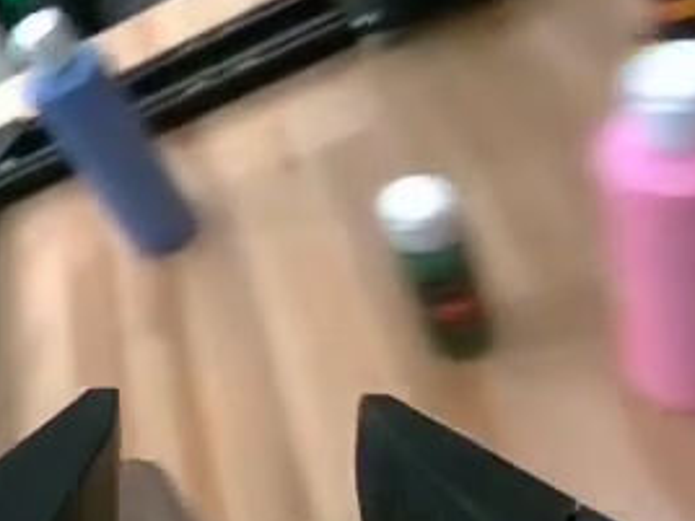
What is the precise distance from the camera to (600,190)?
46.8 centimetres

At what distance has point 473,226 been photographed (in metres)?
0.476

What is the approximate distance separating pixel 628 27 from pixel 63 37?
32.9 cm

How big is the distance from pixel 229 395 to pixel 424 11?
11.94 inches

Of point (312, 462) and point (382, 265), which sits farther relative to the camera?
point (382, 265)

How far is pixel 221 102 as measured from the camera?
0.617 meters

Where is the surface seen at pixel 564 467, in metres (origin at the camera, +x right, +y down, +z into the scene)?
(0.088, 0.088, 0.377)

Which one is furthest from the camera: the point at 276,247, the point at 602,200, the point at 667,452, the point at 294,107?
the point at 294,107

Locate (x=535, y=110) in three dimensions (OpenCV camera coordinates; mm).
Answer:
(103, -86, 520)

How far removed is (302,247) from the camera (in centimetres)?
50.3

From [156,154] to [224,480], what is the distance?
20.3 cm

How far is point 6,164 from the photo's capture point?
0.622 meters

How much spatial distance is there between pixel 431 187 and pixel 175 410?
19.1 centimetres

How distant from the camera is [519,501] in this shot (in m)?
0.079

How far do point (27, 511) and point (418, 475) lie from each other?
1.54 inches

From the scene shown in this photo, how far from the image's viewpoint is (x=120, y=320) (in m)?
0.507

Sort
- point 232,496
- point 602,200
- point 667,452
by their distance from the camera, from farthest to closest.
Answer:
point 602,200, point 232,496, point 667,452

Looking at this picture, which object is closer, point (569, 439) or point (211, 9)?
point (569, 439)

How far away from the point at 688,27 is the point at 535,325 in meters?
0.181

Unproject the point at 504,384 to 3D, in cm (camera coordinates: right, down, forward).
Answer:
(7.0, 5.8, 40.9)

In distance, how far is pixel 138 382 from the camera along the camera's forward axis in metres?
0.470

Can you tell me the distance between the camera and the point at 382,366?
433mm
